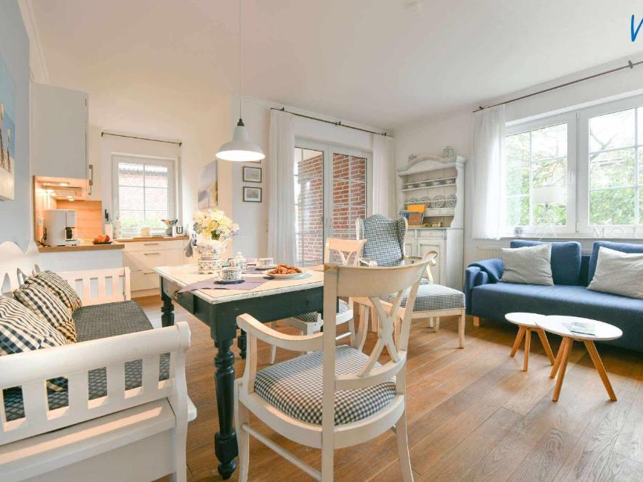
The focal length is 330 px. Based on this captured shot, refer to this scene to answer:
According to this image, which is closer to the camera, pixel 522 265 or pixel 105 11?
pixel 105 11

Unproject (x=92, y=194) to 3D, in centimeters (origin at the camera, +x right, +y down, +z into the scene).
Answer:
(-352, -71, 514)

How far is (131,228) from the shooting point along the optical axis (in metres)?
5.55

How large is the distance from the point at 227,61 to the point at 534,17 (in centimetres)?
271

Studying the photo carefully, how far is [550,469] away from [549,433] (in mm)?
283

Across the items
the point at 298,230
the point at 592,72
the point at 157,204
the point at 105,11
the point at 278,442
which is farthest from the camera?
the point at 157,204

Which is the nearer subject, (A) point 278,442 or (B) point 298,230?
(A) point 278,442

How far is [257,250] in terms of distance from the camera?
4326mm

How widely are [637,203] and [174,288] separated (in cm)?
427

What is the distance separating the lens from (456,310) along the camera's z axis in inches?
109

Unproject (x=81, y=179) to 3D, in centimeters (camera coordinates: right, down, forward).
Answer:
(-224, -58, 312)

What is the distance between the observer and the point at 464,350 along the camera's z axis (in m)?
2.67

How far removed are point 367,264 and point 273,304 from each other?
87cm

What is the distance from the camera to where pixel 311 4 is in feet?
7.95

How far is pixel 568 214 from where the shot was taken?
362 centimetres

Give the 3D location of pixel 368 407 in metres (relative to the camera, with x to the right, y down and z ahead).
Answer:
(0.15, 0.54, 1.06)

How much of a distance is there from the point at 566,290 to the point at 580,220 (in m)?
1.09

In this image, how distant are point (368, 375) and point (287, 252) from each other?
3390 millimetres

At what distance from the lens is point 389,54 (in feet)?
10.2

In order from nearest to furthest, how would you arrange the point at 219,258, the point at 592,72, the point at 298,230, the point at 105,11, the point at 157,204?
the point at 219,258, the point at 105,11, the point at 592,72, the point at 298,230, the point at 157,204

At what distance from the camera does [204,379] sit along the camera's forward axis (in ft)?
7.34

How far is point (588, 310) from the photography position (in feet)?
8.43
